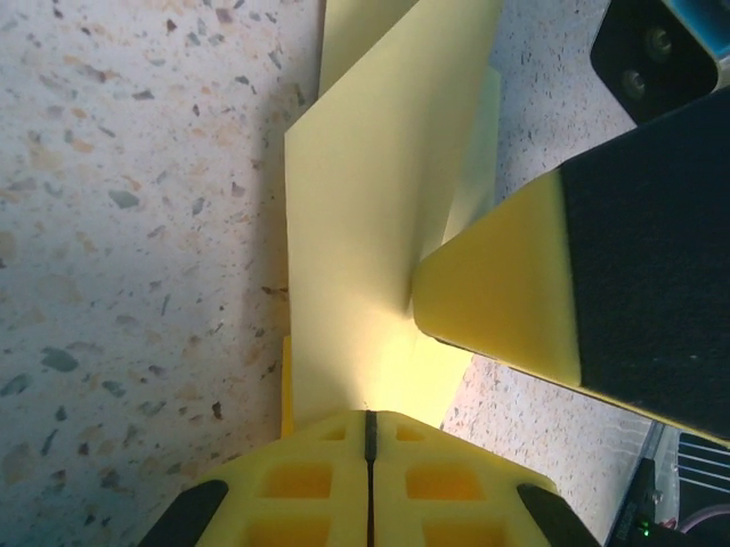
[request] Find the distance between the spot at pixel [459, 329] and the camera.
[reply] Along the camera's viewing axis, the spot at pixel [459, 329] is 8.8 cm out.
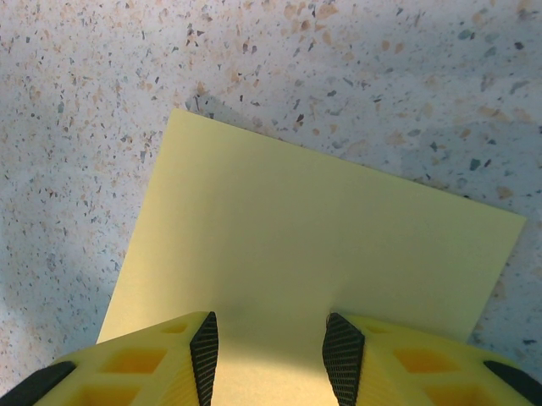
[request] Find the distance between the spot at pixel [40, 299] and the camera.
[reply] Along the camera's viewing axis, the spot at pixel [40, 299] is 16.3 cm out.
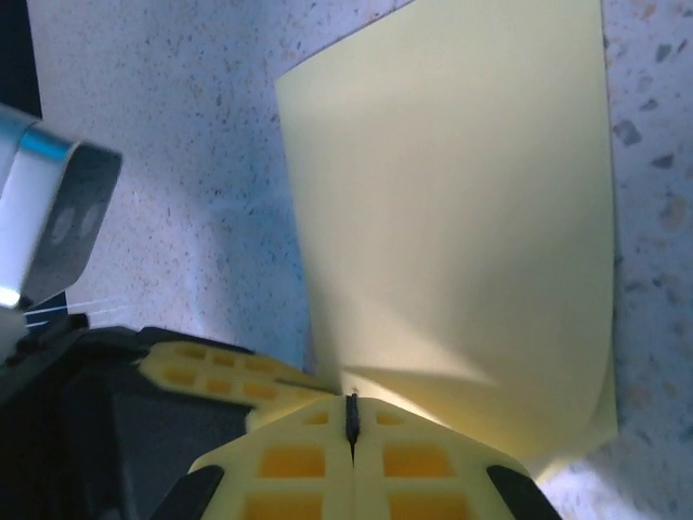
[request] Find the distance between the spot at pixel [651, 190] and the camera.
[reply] Along the camera's viewing axis, the spot at pixel [651, 190] is 7.1 cm out.
